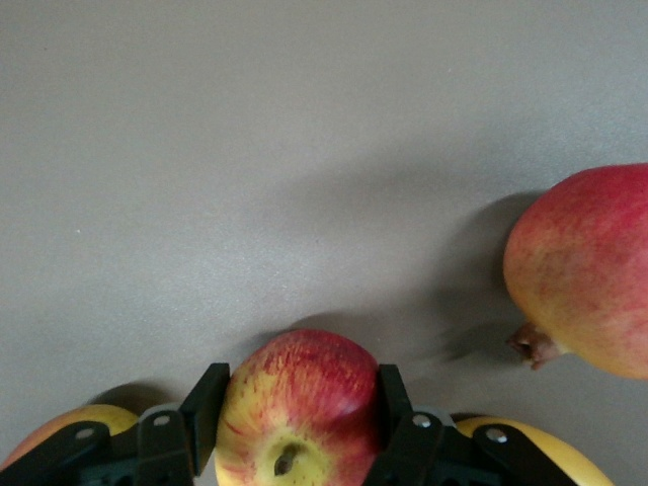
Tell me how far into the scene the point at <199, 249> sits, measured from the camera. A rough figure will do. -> 195mm
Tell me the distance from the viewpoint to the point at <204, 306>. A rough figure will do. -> 196mm
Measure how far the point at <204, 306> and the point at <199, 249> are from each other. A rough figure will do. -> 28mm
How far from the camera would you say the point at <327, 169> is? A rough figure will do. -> 189mm
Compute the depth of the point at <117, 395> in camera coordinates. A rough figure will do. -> 200mm
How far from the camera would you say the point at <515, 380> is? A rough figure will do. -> 184mm
